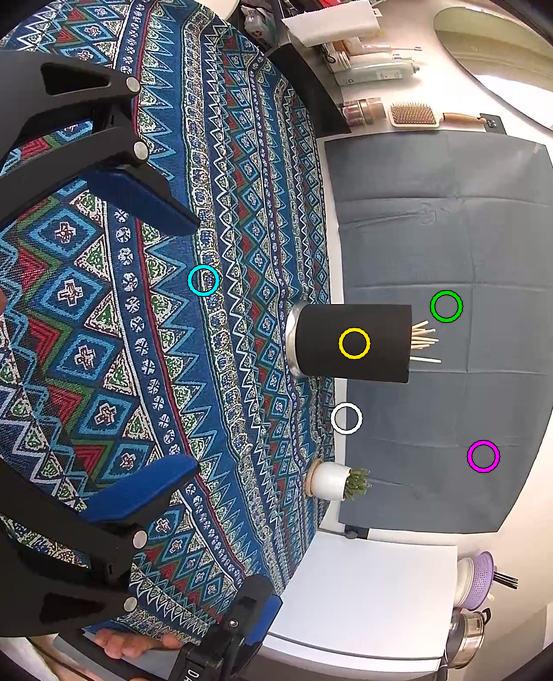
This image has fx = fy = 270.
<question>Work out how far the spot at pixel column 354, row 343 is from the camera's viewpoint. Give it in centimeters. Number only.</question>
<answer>33.2</answer>
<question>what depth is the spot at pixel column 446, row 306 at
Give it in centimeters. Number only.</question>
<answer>51.6</answer>
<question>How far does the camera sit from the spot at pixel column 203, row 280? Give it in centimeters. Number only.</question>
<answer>21.7</answer>
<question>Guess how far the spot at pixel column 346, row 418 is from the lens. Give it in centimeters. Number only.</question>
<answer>69.4</answer>
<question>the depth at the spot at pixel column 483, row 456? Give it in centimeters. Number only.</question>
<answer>53.1</answer>
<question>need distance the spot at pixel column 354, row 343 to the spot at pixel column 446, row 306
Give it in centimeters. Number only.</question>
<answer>34.5</answer>
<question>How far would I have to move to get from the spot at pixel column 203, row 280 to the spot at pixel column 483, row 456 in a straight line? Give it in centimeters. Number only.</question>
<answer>78.8</answer>
